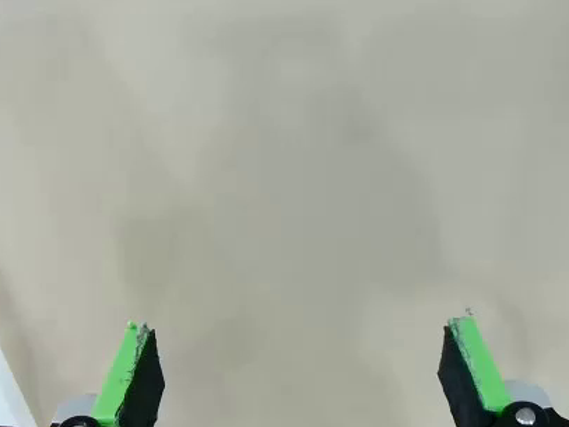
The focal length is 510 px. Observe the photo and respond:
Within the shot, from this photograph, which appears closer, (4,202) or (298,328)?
(298,328)

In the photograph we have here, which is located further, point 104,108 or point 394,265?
point 104,108

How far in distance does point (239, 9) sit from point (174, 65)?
0.05 meters

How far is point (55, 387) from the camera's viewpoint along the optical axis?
0.848ft

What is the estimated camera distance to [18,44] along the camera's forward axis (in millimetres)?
282

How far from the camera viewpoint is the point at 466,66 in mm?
241

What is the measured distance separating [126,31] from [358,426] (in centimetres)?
24.8

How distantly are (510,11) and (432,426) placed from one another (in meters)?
0.22

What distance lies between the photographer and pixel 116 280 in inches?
10.15

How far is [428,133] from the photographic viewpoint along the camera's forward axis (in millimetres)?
241

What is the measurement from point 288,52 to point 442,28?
0.269 feet

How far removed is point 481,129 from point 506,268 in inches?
2.74

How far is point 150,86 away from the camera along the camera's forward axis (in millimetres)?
264

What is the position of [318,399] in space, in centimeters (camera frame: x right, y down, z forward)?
(1.6, 9.1, 23.8)

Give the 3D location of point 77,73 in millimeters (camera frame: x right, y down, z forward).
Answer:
(-122, -81, 273)

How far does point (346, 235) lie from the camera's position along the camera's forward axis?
0.796 ft

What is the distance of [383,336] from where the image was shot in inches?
9.28

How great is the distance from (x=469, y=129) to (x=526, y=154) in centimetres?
3.2

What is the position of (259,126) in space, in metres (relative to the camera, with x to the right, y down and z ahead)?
(-0.013, -0.044, 0.253)

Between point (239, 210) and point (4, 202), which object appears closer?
point (239, 210)

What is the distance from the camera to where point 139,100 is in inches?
10.42
